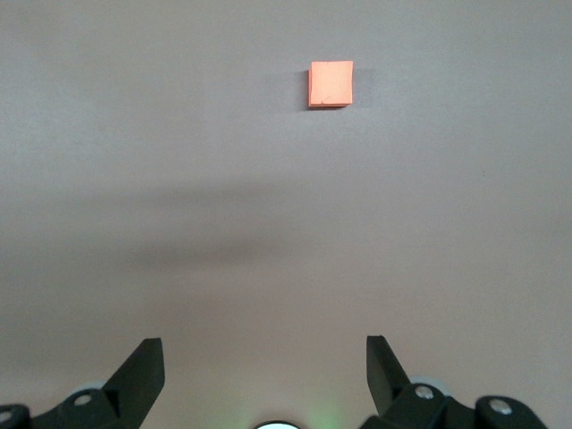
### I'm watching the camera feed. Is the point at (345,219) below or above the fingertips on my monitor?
Above

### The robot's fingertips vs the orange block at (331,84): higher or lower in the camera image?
Lower

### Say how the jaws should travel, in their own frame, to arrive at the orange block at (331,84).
7.9 cm right, 21.6 cm up, 38.5 cm forward

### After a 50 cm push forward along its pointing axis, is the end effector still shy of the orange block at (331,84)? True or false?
False

